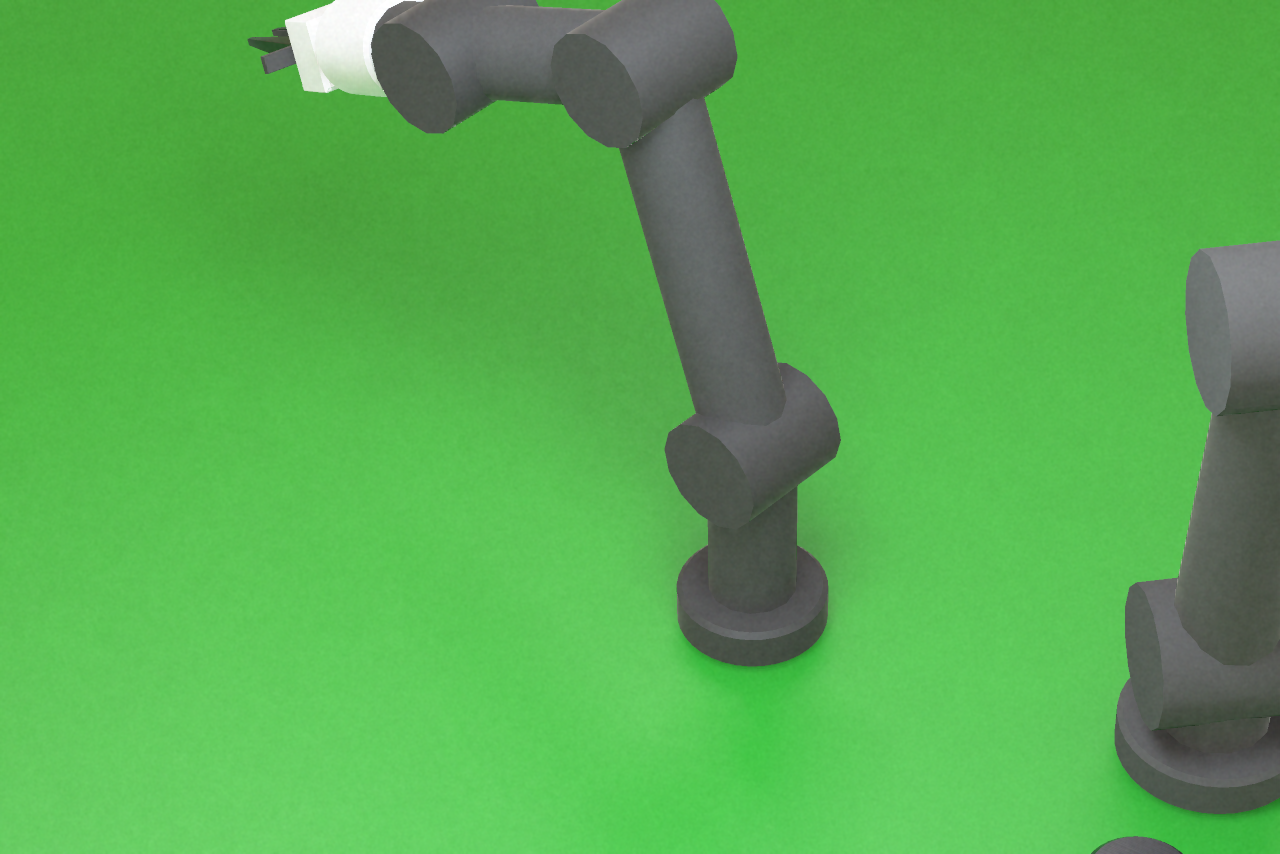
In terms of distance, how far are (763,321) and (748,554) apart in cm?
18.3

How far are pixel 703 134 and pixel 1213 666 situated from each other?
498 mm

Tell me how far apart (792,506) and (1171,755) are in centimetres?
31.9

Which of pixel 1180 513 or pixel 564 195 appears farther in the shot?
pixel 564 195

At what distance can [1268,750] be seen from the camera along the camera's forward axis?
240.5 centimetres

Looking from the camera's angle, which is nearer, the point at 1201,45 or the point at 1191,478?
the point at 1191,478

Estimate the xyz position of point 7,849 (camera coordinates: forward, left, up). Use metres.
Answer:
(2.406, 0.440, -0.294)

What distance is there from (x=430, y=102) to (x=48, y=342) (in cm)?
57.9

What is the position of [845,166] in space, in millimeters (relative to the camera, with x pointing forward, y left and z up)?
(2977, -177, 224)

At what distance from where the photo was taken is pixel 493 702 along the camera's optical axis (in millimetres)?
2503

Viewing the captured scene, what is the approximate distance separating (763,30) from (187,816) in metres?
1.041

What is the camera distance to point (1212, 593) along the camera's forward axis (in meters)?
2.289

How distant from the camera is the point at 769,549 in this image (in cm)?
247.7

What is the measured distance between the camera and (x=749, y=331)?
2384 mm

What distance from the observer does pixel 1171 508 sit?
2.644 metres

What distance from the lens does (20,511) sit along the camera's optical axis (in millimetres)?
2667

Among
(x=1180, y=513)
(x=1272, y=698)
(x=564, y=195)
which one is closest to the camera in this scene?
(x=1272, y=698)

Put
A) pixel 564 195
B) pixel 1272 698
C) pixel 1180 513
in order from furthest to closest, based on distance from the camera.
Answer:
pixel 564 195 → pixel 1180 513 → pixel 1272 698

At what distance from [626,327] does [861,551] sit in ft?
1.061

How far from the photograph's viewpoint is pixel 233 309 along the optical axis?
2847 mm

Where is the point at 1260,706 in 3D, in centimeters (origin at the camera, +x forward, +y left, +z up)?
(236.2, -42.4, -19.1)

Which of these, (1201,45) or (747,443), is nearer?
(747,443)

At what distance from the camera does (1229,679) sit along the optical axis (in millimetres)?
2342
